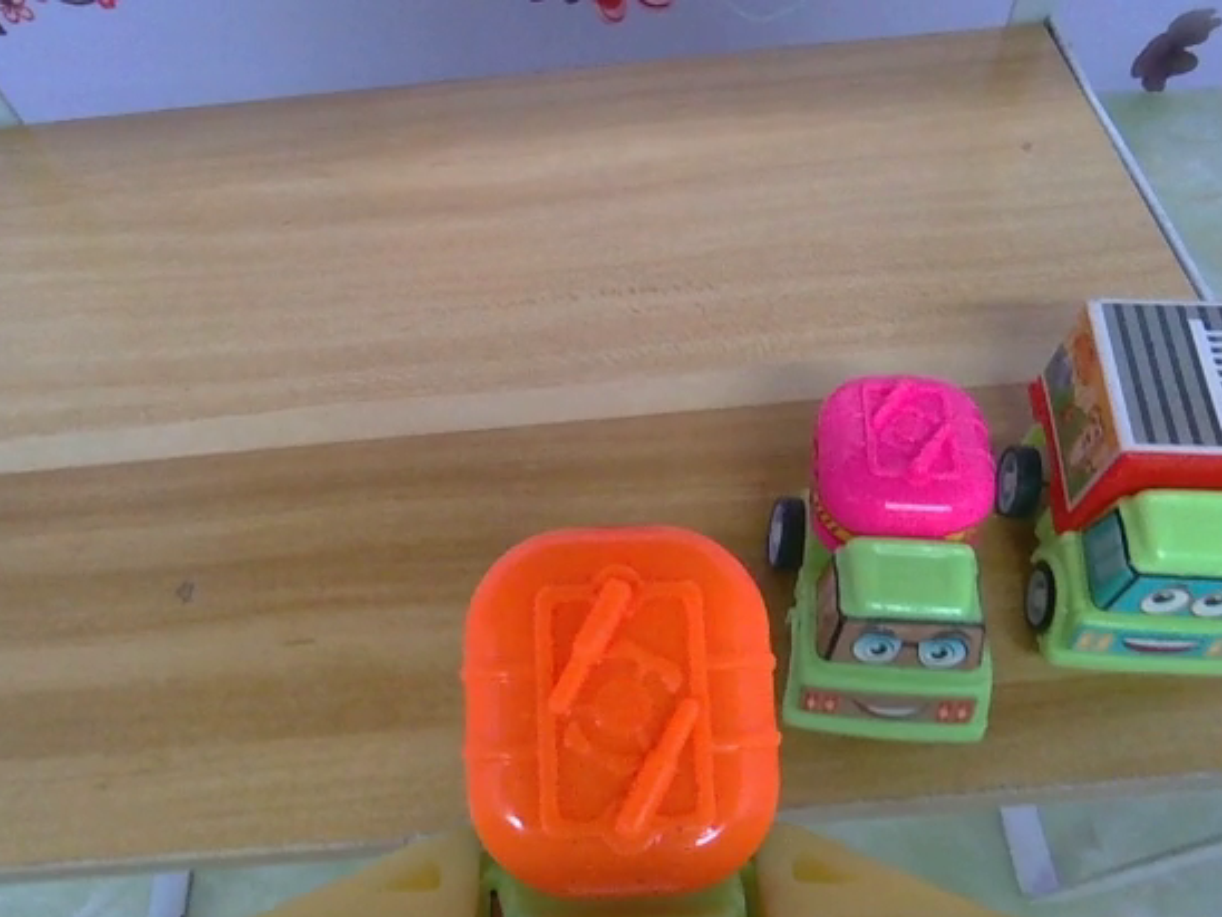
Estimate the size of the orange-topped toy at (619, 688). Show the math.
Physical span ≈ 2.9 cm
Edge pixels: (616, 529), (625, 892)
Span in pixels = √((625 - 616)² + (892 - 529)²) = 363 px
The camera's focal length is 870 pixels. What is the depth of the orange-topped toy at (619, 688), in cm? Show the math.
Distance = focal length × physical span / span in pixels = 870 × 2.9 / 363 = 7.0 cm
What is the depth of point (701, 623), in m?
0.071
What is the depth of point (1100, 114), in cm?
21.1
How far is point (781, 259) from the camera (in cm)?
19.3
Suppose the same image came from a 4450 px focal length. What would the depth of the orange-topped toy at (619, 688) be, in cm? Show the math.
Distance = focal length × physical span / span in pixels = 4450 × 2.9 / 363 = 35.6 cm
